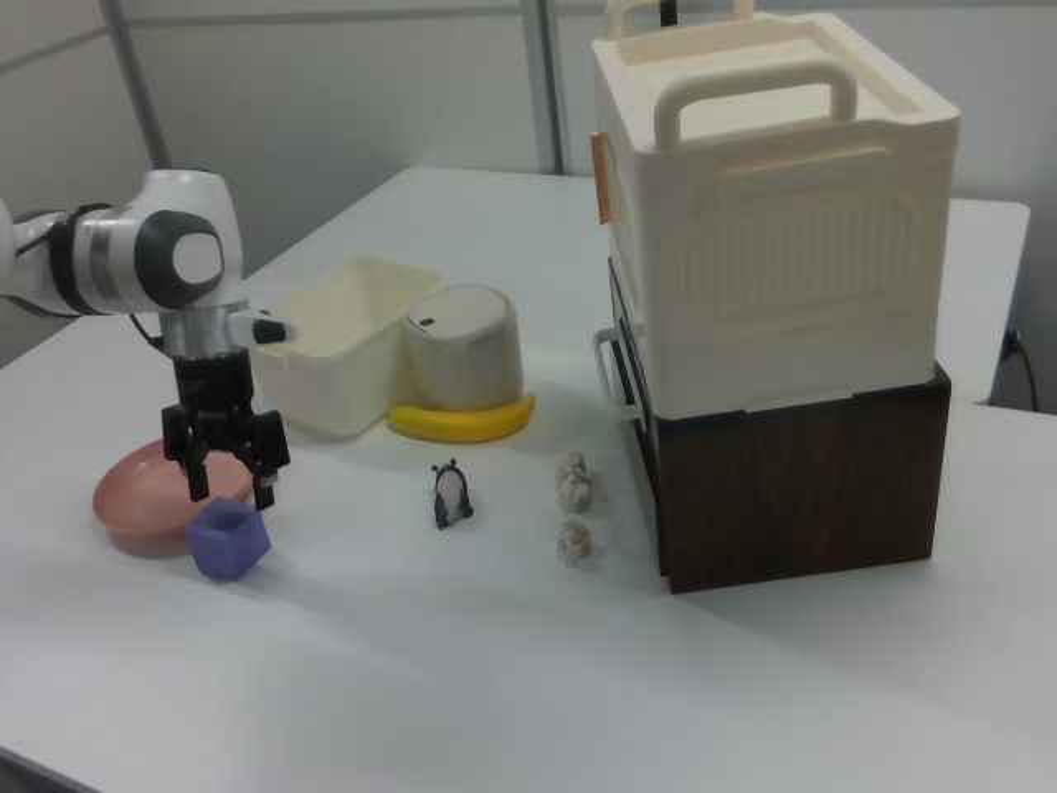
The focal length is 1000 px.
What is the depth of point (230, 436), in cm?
102.8
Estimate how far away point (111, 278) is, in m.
0.883
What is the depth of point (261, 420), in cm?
100.9
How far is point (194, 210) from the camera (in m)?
0.946
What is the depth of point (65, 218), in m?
0.911
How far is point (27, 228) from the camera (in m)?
0.898
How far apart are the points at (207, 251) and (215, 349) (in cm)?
10.8
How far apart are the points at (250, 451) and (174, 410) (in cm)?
10.8
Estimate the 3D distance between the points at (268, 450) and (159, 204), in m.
0.261
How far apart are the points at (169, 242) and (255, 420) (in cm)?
20.6
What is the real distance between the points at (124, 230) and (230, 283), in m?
0.135
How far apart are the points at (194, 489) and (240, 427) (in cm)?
11.2
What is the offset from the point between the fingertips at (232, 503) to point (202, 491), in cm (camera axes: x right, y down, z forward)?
-3.8, -1.1, 1.9
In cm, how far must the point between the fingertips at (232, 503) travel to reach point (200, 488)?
4.5
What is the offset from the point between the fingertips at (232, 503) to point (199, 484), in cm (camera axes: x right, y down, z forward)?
-4.0, -1.8, 1.4
